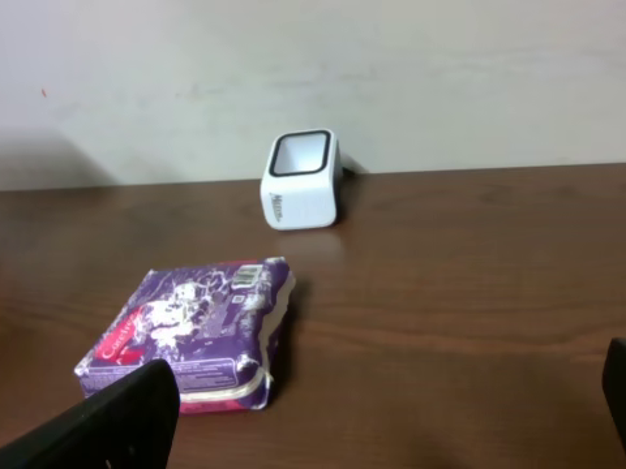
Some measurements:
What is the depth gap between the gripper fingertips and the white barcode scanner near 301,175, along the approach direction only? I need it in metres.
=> about 0.406 m
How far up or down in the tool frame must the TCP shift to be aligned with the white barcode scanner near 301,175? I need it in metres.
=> down 0.073 m
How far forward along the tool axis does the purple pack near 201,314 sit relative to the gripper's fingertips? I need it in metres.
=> about 0.178 m
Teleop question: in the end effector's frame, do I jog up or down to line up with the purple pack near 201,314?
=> down
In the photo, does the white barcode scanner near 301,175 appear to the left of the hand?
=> yep
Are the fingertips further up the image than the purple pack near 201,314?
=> nope
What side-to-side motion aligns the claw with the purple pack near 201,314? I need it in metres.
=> left 0.128 m
